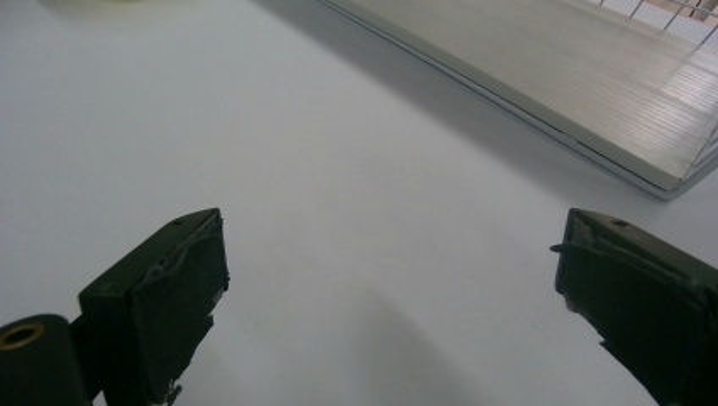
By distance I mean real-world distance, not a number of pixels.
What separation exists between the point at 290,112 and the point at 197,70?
7.7 centimetres

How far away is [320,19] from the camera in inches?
11.40

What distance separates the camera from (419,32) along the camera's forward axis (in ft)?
0.838

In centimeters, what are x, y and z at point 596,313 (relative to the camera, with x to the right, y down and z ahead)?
(5.1, 2.4, 7.8)

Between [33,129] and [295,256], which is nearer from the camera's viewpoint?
[295,256]

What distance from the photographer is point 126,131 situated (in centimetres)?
21.0

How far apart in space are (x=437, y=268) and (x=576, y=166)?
108 mm

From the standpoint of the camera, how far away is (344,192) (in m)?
0.192

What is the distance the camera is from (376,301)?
6.22 inches

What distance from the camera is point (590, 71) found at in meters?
0.237

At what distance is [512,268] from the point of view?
0.170 metres

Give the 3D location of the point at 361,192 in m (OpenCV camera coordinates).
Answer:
(0.002, -0.005, 0.192)

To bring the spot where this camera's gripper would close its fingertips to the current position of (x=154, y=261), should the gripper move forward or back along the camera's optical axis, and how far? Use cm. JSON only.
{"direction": "back", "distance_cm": 4.5}

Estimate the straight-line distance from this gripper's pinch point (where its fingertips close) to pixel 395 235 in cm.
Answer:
6.7

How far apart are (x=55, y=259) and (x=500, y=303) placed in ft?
0.649

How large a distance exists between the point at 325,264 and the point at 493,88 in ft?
0.506

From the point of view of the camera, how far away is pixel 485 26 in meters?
0.266

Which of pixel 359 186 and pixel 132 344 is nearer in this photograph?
pixel 132 344

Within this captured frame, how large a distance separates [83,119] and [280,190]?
0.426 ft

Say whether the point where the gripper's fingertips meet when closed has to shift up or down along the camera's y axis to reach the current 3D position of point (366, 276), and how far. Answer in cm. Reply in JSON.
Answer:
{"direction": "down", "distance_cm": 2.7}

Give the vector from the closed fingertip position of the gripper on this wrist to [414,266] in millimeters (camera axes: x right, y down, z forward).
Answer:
(17, 23, 56)

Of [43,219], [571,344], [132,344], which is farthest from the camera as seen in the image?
[43,219]

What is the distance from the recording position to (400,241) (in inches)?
6.94

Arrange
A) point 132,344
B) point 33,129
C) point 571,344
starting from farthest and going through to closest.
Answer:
1. point 33,129
2. point 571,344
3. point 132,344

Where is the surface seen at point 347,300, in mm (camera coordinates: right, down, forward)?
(-4, 42, 158)

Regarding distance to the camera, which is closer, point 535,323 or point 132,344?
point 132,344

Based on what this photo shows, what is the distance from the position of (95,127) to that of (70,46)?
3.62 inches
